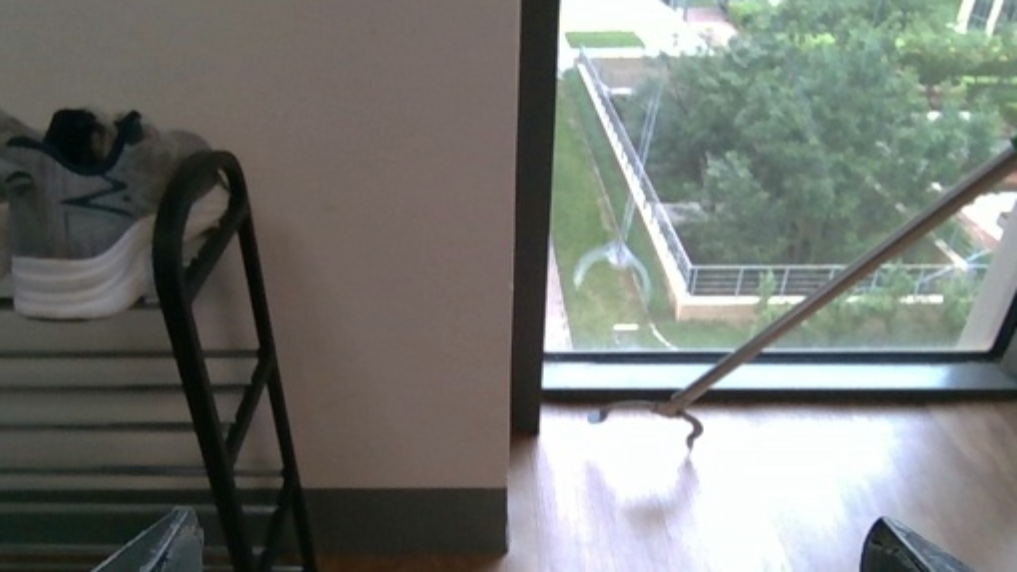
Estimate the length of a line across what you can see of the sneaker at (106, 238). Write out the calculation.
Physical size: about 14.0 cm
Edges: (106, 123), (106, 315)
Apparent size = 315 - 123 = 192 px
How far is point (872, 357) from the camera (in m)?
1.331
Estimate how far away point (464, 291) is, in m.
0.777
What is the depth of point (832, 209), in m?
1.134
